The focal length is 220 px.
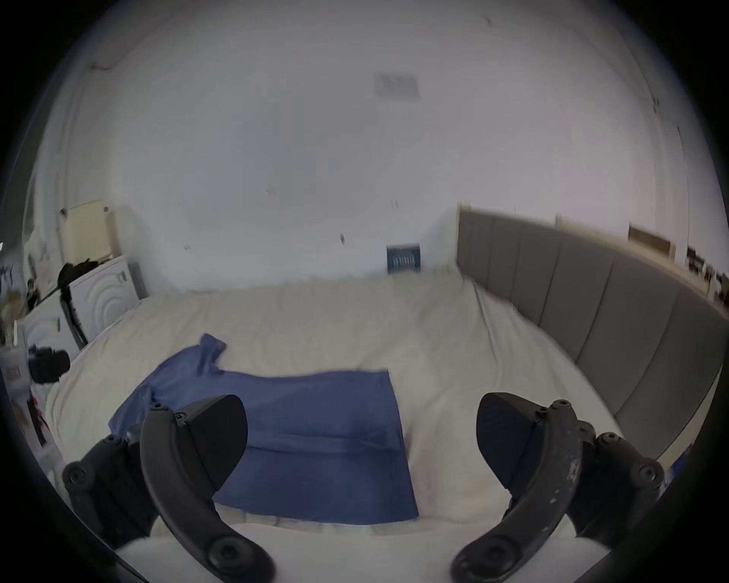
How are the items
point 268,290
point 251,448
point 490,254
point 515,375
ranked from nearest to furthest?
point 251,448 < point 515,375 < point 490,254 < point 268,290

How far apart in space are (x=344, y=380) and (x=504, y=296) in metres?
0.563

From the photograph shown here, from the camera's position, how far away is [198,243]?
1009mm

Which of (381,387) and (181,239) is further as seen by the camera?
(181,239)

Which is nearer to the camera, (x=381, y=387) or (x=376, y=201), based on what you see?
(x=381, y=387)

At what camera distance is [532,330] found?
0.449 m

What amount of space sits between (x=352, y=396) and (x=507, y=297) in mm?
561

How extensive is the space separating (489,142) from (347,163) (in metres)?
0.793

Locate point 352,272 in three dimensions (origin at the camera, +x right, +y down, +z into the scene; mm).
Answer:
(-62, -103, 1131)

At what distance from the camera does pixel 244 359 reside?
0.496 metres

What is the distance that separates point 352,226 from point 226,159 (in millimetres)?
789

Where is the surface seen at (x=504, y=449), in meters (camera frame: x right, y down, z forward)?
(0.055, 0.062, 0.058)

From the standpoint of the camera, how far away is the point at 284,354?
0.518 meters

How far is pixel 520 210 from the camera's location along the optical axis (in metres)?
1.016

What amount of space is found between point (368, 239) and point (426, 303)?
51.2 centimetres

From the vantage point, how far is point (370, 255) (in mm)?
1101

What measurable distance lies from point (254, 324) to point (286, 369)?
0.275m

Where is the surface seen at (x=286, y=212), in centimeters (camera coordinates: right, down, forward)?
(-39.2, -40.0, 98.8)

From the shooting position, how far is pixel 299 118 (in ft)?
2.609

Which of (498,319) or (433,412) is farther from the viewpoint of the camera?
(498,319)

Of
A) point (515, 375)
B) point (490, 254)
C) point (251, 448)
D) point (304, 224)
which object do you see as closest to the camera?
point (251, 448)

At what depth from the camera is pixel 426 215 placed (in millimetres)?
1030

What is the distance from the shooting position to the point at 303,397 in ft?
1.234
